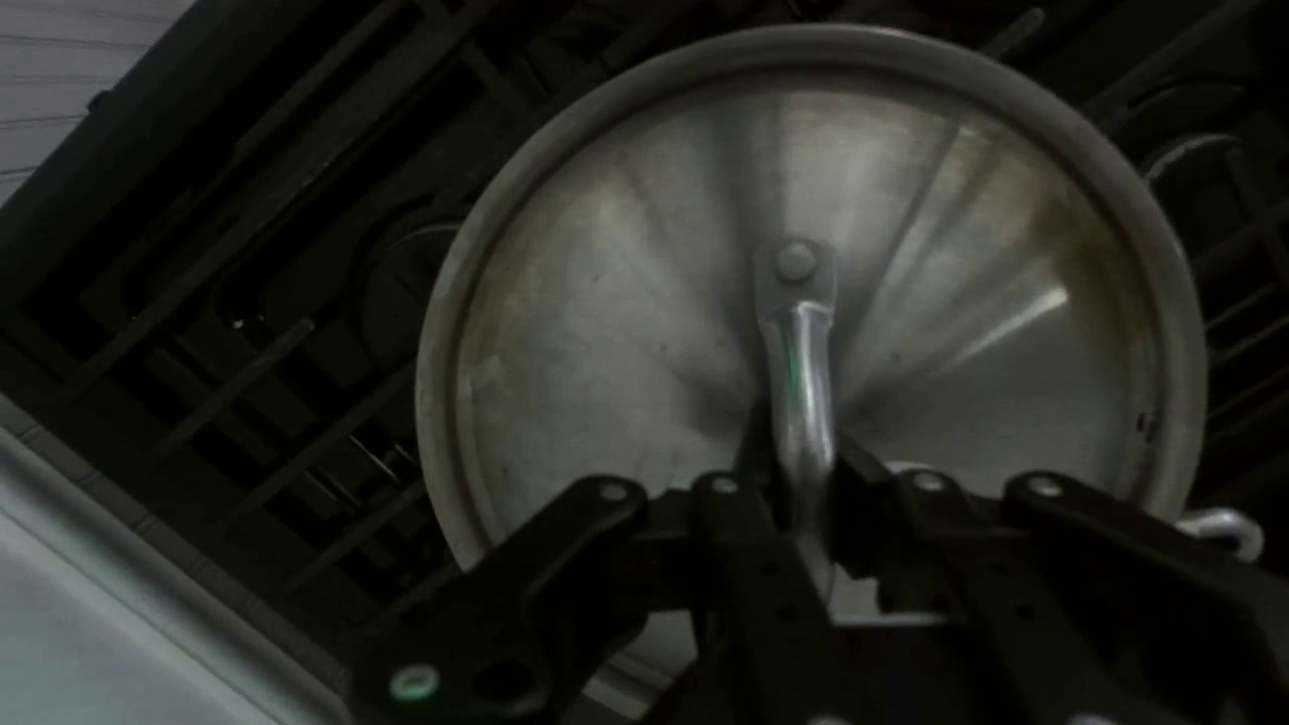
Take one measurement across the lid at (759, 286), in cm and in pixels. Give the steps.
True span: about 17.3 cm
Edges: (428, 310), (1180, 256)
Span in the image = sqrt((1180 - 428)^2 + (310 - 256)^2) = 754 px
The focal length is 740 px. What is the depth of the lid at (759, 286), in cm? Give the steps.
Distance from the camera = focal length * true span / span in the image = 740 * 17.3 / 754 = 17.0 cm
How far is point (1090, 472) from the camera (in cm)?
17.7
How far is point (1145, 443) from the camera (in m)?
0.178
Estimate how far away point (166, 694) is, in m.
0.462
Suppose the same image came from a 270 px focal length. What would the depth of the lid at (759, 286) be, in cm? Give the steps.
Distance from the camera = focal length * true span / span in the image = 270 * 17.3 / 754 = 6.2 cm
